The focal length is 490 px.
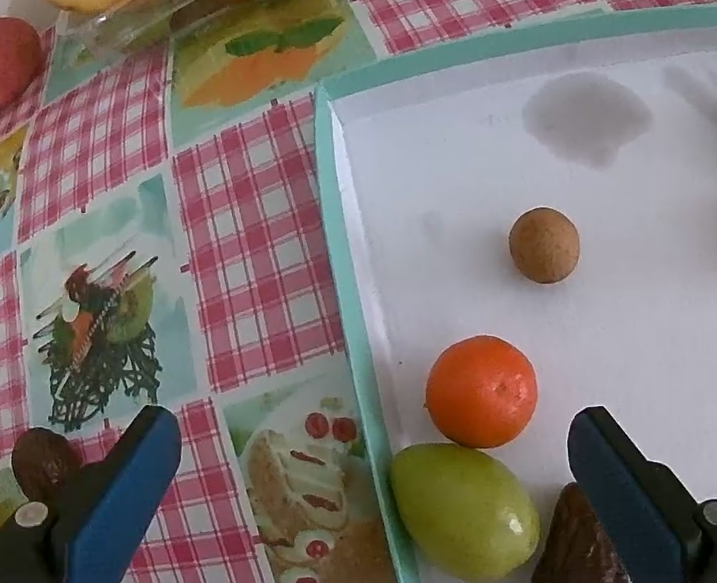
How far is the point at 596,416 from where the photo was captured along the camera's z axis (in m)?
0.093

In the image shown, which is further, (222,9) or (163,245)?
(222,9)

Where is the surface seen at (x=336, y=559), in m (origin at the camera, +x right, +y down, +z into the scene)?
(-0.009, 0.100, 0.163)

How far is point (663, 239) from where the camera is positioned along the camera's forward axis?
6.46 inches

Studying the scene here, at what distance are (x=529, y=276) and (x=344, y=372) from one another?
0.077 m

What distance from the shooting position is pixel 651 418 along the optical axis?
0.485ft

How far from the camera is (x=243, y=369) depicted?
19.3cm

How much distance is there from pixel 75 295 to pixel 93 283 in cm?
1.4

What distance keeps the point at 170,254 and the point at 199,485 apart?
4.16 inches

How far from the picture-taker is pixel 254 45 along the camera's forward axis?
0.246 m

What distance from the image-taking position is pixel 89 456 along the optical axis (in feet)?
0.649

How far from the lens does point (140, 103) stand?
254mm

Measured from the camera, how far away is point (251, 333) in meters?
0.197

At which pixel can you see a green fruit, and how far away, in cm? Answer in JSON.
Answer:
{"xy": [466, 511], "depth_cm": 12.5}

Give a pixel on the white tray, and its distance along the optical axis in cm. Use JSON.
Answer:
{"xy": [340, 222], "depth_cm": 17.2}

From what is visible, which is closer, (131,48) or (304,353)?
(304,353)

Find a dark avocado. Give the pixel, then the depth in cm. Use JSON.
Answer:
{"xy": [576, 572], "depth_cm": 12.1}

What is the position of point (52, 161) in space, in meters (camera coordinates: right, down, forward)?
(-0.196, -0.081, 0.261)

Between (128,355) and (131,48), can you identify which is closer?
(128,355)

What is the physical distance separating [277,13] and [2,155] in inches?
9.05
